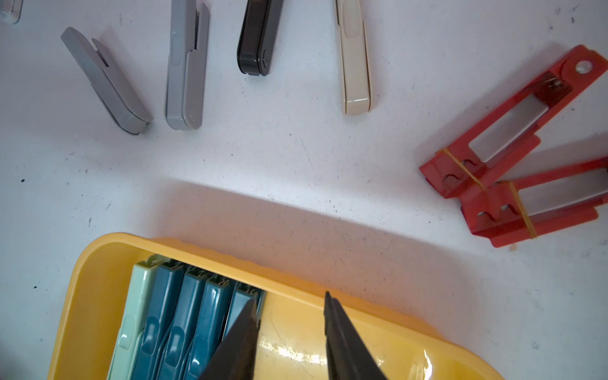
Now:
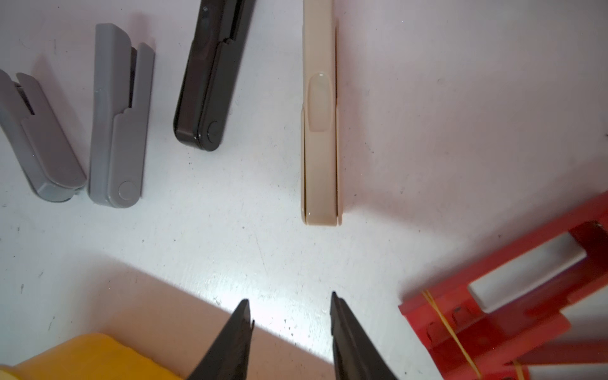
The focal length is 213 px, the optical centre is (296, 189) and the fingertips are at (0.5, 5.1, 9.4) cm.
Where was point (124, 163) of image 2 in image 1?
[193, 91]
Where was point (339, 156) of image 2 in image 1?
[368, 55]
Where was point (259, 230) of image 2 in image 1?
[304, 134]
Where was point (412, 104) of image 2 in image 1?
[414, 24]
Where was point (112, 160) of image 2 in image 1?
[186, 87]
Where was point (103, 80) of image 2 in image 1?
[178, 26]
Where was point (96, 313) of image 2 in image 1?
[162, 229]
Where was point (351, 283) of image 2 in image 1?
[381, 161]
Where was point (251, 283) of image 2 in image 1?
[299, 177]
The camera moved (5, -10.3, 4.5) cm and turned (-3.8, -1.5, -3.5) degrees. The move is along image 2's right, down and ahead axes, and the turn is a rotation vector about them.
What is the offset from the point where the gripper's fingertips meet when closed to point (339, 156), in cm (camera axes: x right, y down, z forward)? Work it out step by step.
Same point in image 1: (368, 55)
Lens distortion: small, but non-square pixels can throw off triangulation
Depth by eye ≈ 14.2 cm
Right of the camera = (x − centre x) × depth ÷ focal length = (339 − 296) × 14.2 ÷ 213 = 2.9 cm
Down from the camera = (y − centre y) × depth ÷ focal length = (156 − 189) × 14.2 ÷ 213 = -2.2 cm
From the fingertips = (right, down, depth) − fingertips = (2.9, -2.2, 14.2) − (0.5, 5.1, 9.4) = (2.4, -7.3, 4.8) cm
Between the fingers? no
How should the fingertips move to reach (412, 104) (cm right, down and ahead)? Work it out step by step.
Same point in image 1: (414, 24)
Lens distortion: small, but non-square pixels can throw off triangulation
Depth by eye ≈ 15.8 cm
Right of the camera ≈ 8.6 cm
Down from the camera ≈ -5.9 cm
From the fingertips = (right, down, depth) − fingertips = (8.6, -5.9, 15.8) − (0.5, 5.1, 9.4) = (8.1, -11.0, 6.4) cm
Between the fingers? no
